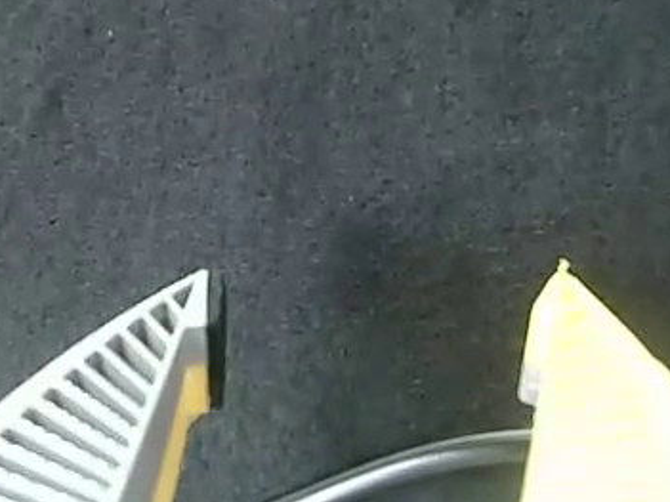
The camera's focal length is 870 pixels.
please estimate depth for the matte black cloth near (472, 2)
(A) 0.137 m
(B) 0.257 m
A
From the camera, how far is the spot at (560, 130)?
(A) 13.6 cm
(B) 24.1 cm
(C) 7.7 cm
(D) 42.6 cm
A
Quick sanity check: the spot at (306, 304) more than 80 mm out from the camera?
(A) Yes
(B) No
A
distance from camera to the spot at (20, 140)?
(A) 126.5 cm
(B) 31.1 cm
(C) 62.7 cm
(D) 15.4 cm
D
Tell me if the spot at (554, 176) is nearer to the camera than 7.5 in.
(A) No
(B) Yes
B
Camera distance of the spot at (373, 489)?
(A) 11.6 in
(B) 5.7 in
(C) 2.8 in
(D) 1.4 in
B
